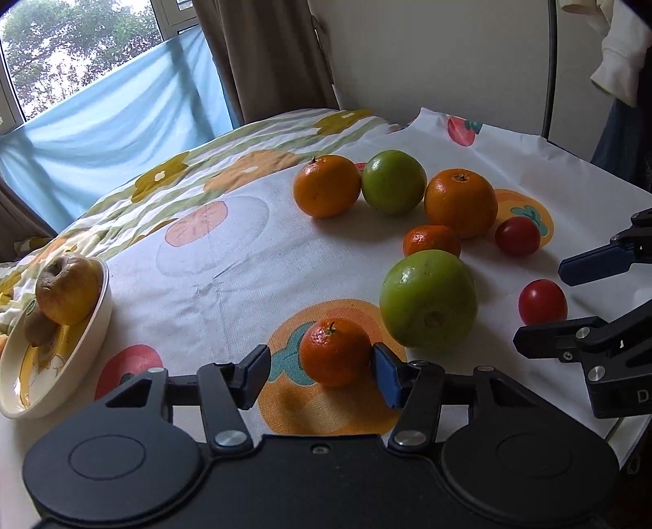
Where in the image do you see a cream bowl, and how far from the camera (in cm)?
[88,354], 18.6 cm

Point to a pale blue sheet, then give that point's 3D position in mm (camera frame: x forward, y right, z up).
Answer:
[114,122], at (1113, -1043, 809)

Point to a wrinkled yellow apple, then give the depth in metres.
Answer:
[67,288], 0.206 metres

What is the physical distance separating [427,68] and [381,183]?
0.893m

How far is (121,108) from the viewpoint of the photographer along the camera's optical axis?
1.091m

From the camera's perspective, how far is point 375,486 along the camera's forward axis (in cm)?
4.8

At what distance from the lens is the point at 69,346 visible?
219 millimetres

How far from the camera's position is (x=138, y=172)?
132.1 centimetres

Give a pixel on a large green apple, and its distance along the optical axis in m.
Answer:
[428, 299], 0.137 m

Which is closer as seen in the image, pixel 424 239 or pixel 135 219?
pixel 424 239

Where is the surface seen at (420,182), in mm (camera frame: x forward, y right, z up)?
(228, 81, 81)

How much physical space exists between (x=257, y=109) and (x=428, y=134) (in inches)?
48.60

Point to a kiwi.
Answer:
(38, 330)

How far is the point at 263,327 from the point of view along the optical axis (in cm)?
20.0

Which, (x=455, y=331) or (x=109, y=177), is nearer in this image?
(x=455, y=331)

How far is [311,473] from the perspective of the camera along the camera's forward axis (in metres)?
0.052

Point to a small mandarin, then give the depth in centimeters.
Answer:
(335, 351), 14.3 centimeters

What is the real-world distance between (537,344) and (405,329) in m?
0.070

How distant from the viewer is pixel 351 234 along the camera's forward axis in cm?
24.9

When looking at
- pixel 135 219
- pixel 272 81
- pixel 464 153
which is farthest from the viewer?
pixel 272 81

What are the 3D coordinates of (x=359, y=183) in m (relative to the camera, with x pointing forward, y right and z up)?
(0.247, 0.032, 0.084)

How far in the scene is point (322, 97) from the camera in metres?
1.361

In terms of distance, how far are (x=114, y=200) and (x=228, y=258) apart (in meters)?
1.132
